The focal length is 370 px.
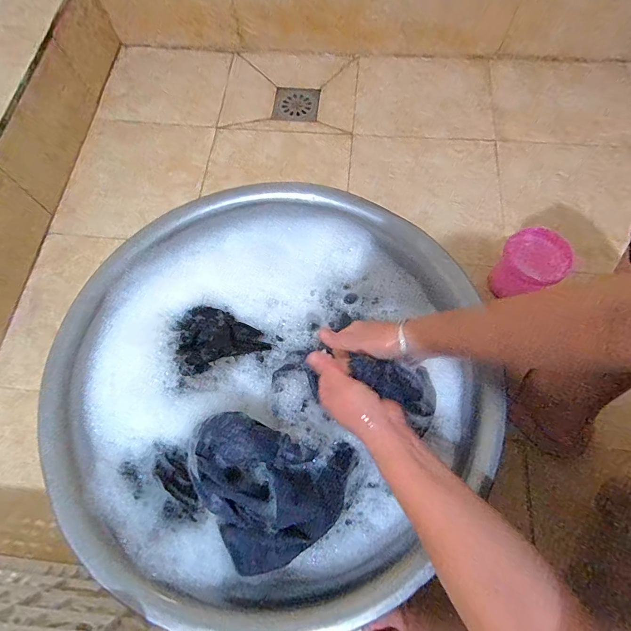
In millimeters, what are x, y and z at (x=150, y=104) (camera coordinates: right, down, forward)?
(-382, -489, 858)

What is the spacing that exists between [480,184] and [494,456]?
1.827 feet

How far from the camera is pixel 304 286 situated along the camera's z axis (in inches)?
21.64

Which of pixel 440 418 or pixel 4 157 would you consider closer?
pixel 440 418

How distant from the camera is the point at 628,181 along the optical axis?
0.731 m

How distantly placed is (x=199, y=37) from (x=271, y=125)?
0.334 metres

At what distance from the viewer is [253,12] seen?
84.6cm

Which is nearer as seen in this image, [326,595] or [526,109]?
[326,595]

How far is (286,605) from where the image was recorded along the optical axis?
1.260ft

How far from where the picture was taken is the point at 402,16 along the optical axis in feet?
2.736

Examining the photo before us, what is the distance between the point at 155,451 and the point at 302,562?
22.3cm

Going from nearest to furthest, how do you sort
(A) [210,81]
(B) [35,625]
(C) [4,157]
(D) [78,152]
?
(B) [35,625] < (C) [4,157] < (D) [78,152] < (A) [210,81]

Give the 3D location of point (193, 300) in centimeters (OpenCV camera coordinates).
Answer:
(-17.3, -2.2, 52.8)

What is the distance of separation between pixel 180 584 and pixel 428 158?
2.679ft

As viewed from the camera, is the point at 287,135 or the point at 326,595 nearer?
the point at 326,595

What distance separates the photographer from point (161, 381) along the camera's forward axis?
0.473 metres

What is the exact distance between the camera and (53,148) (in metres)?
0.734

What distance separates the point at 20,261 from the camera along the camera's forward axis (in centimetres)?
67.8

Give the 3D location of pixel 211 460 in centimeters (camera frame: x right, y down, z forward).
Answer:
(-11.1, 15.5, 39.5)

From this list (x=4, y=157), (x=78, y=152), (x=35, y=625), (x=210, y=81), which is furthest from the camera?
(x=210, y=81)

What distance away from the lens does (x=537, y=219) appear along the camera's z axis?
28.56 inches

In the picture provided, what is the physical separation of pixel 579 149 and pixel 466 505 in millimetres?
804

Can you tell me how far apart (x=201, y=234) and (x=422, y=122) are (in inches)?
22.43
